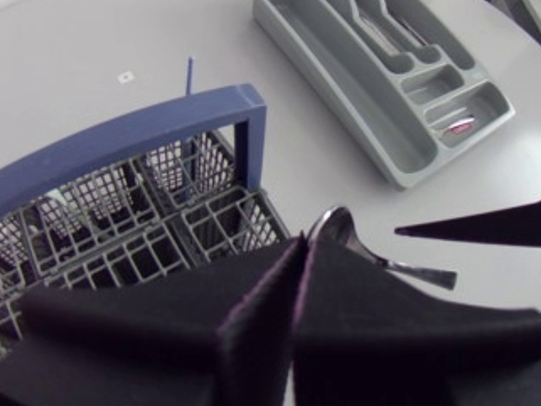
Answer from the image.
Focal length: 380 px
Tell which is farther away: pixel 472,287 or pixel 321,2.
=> pixel 321,2
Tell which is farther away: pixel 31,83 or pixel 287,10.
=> pixel 287,10
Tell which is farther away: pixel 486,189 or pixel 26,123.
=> pixel 486,189
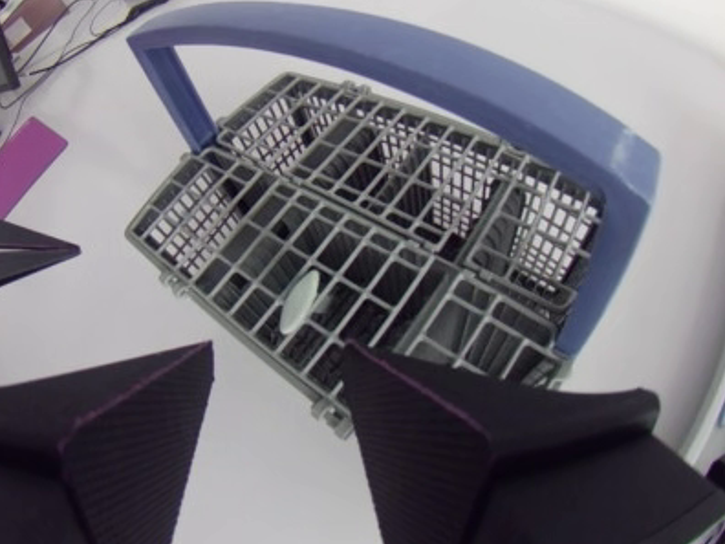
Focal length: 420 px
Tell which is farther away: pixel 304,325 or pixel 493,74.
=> pixel 304,325
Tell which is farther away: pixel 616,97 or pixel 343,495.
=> pixel 616,97
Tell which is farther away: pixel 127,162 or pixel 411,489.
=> pixel 127,162
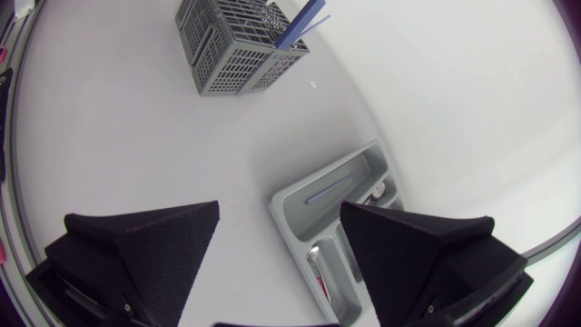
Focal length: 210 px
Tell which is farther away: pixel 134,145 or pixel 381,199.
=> pixel 381,199
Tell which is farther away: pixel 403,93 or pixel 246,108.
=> pixel 403,93
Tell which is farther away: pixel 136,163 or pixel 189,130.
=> pixel 189,130
